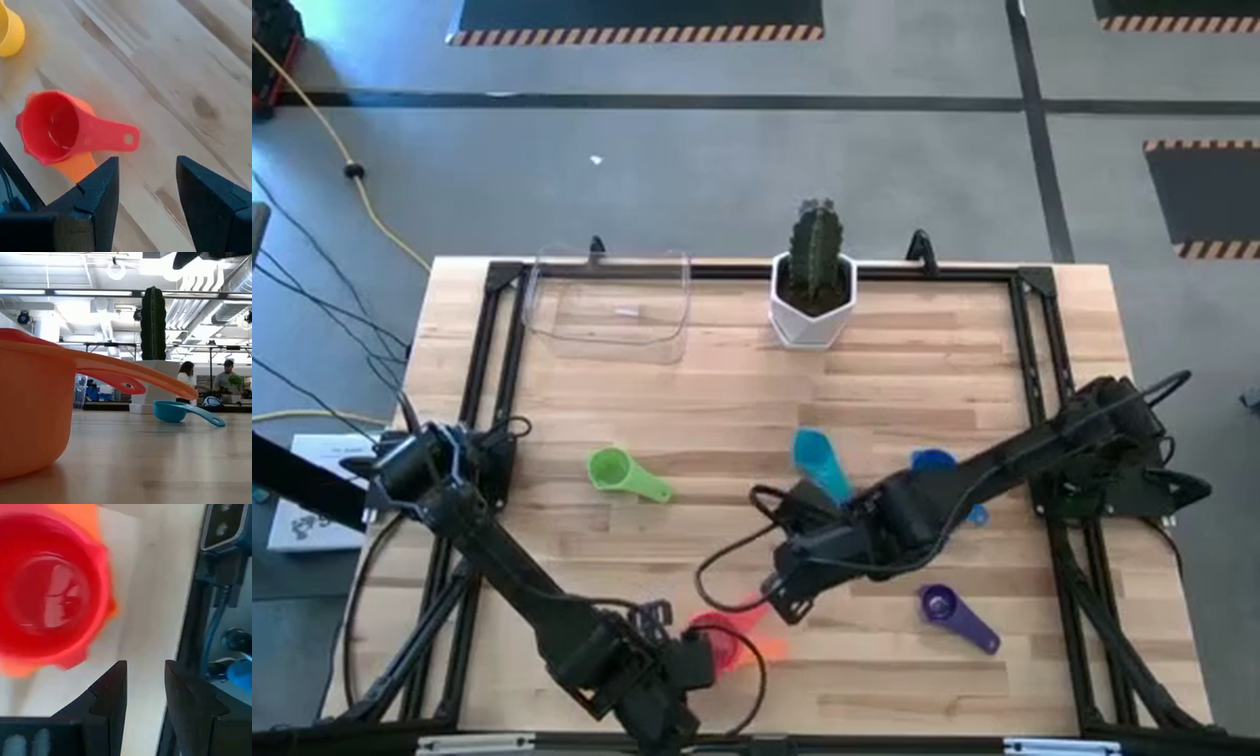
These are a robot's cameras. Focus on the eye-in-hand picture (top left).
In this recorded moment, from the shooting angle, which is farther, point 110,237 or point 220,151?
point 220,151

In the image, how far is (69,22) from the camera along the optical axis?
0.314 metres

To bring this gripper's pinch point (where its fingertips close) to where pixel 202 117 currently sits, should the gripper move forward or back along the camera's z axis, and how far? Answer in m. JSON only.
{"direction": "forward", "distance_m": 0.152}

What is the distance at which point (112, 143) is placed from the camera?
26.4 centimetres

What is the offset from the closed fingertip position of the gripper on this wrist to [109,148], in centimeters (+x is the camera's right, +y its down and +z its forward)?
(-3.1, 0.8, 15.7)

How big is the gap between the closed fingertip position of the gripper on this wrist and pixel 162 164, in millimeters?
172

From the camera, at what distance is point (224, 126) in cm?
25.4

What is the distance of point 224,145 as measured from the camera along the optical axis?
0.835ft

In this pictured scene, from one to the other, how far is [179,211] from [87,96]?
18.6 centimetres

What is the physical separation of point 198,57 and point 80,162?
0.185m

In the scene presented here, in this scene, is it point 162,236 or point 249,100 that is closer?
point 249,100

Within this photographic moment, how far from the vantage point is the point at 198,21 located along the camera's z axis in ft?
0.861

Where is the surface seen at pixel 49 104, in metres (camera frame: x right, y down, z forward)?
(-0.090, -0.025, 0.268)

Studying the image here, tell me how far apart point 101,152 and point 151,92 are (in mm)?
100

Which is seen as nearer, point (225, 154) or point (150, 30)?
point (225, 154)

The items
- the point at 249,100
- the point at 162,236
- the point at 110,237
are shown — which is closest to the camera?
the point at 110,237

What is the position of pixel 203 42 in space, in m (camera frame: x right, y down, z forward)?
(0.091, -0.097, 0.261)

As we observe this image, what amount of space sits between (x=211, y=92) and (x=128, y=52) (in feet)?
0.373

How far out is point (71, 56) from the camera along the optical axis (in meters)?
0.313

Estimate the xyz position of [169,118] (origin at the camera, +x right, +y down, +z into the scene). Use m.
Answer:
(0.053, -0.010, 0.273)

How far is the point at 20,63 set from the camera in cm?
33.9

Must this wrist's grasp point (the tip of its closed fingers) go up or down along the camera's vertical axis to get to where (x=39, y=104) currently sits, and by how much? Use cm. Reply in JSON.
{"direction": "up", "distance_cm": 4.4}

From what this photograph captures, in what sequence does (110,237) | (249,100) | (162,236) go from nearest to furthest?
1. (110,237)
2. (249,100)
3. (162,236)

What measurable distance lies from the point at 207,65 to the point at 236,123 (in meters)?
0.073

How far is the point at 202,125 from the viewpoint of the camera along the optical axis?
261 mm

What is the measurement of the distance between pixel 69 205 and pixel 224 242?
45mm

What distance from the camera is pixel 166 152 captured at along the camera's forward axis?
0.274 meters
